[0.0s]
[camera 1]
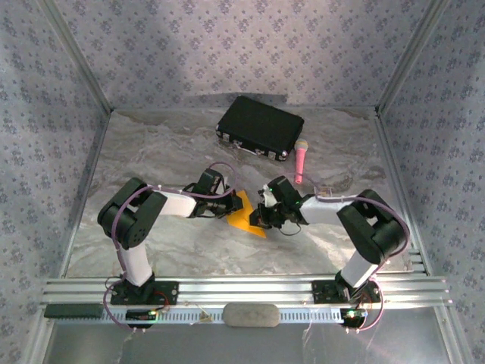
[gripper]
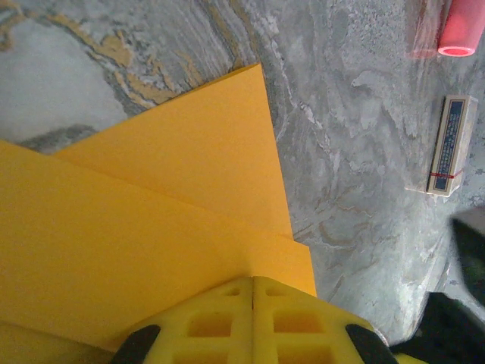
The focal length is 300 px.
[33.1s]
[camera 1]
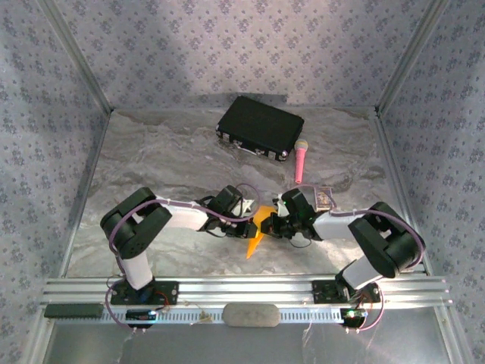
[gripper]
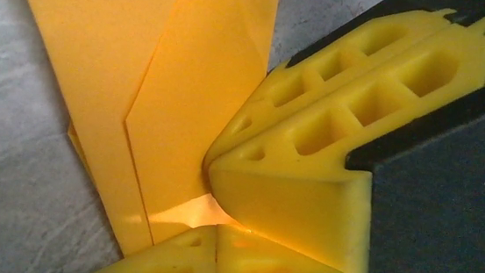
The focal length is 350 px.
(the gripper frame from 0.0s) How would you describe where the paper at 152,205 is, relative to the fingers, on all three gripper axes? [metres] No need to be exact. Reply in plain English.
Looks like 0.02 meters to the left, 0.04 meters up and 0.01 meters back.
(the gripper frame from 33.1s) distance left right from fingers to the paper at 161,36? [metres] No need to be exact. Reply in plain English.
Should be 0.01 meters to the left.
